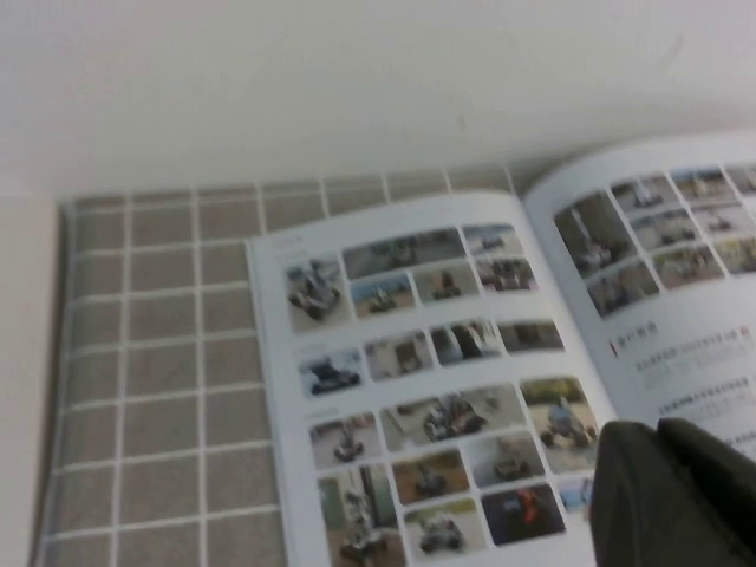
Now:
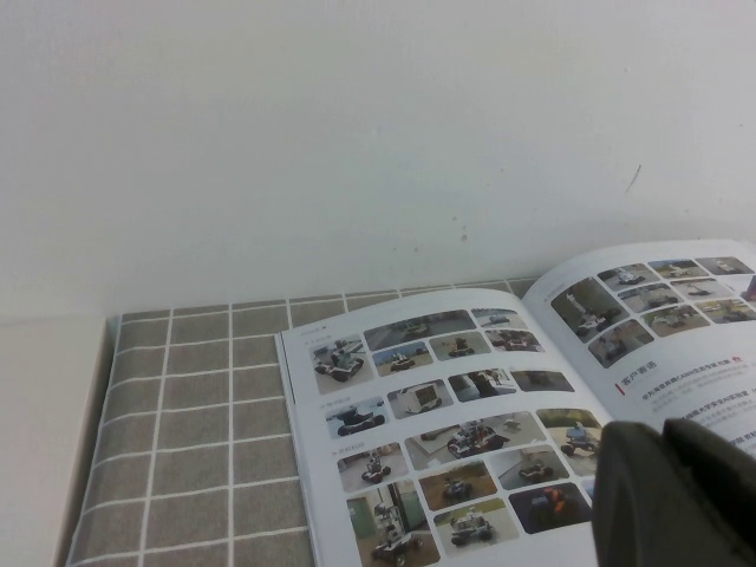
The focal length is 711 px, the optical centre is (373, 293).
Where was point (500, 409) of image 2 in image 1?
[482, 379]
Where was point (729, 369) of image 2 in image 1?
[734, 347]
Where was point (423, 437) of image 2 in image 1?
[399, 410]
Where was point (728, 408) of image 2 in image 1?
[724, 399]
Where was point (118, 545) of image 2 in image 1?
[92, 517]
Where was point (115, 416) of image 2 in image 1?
[76, 347]
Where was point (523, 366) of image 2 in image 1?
[512, 315]
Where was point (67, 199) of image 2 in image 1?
out of view
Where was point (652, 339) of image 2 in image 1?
[657, 291]
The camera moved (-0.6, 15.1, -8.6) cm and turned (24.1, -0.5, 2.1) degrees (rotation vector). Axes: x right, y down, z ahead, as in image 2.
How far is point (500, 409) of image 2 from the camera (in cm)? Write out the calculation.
In image 1: (482, 379)
Lens distortion: small
Without the rotation = (482, 379) rotated by (-24.1, 0.5, -2.1) degrees = (516, 715)
Disparity in y = 715 - 409 = 306 px
Pixels from centre = 715 - 293 = 422 px
Depth = (focal length * move down - pixels from centre * move ahead) / disparity = (711 * 15.1 - 422 * (-8.6)) / 306 = (10736.1 - (-3629.2)) / 306 = 14365.3 / 306 = 46.9 cm
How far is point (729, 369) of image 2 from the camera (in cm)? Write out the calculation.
In image 1: (734, 347)
Lens distortion: small
Without the rotation = (734, 347) rotated by (-24.1, 0.5, -2.1) degrees = (797, 663)
Disparity in y = 663 - 369 = 294 px
Pixels from centre = 663 - 293 = 370 px
Depth = (focal length * move down - pixels from centre * move ahead) / disparity = (711 * 15.1 - 370 * (-8.6)) / 294 = (10736.1 - (-3182)) / 294 = 13918.1 / 294 = 47.3 cm
